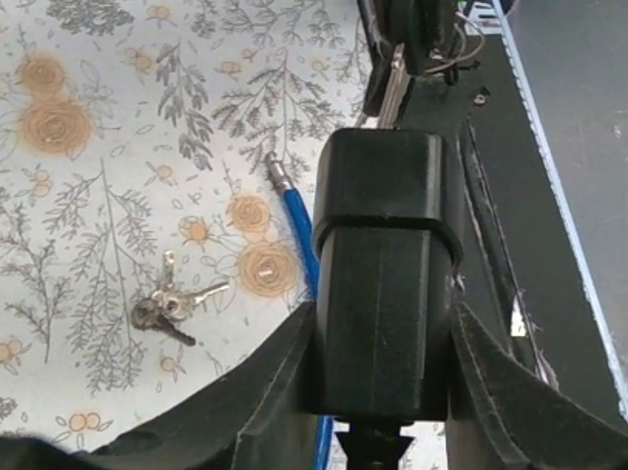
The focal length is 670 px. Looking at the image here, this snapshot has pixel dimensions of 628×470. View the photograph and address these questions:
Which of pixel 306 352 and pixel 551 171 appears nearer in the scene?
pixel 306 352

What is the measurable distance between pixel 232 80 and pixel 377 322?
0.424 meters

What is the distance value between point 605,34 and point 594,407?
13.85 inches

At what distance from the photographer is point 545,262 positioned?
1.606 ft

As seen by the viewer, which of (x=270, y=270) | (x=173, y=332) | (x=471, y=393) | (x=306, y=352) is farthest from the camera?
(x=270, y=270)

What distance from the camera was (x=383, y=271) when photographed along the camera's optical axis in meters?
0.107

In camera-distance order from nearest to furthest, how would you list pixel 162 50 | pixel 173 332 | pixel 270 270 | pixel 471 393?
pixel 471 393 < pixel 173 332 < pixel 270 270 < pixel 162 50

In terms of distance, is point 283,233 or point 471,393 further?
point 283,233

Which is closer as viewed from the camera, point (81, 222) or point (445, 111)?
point (81, 222)

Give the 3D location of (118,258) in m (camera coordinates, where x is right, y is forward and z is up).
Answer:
(-0.123, 0.440, -0.015)

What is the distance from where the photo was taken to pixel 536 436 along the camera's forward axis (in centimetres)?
7.5

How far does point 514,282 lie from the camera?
1.576ft

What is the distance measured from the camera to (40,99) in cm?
47.2

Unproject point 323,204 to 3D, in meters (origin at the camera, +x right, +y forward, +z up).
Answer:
(0.002, 0.112, 0.005)

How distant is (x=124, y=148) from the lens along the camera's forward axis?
469 mm

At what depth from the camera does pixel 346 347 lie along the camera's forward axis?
10.5 centimetres

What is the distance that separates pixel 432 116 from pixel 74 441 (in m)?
0.337

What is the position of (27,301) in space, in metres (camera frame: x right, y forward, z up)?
(-0.171, 0.421, -0.040)

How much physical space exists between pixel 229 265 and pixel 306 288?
53 mm

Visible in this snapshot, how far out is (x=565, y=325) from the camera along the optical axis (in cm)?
47.3

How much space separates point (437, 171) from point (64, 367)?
355 millimetres

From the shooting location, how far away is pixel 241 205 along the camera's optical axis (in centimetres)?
46.8

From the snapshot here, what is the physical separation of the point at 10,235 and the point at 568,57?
1.534 ft
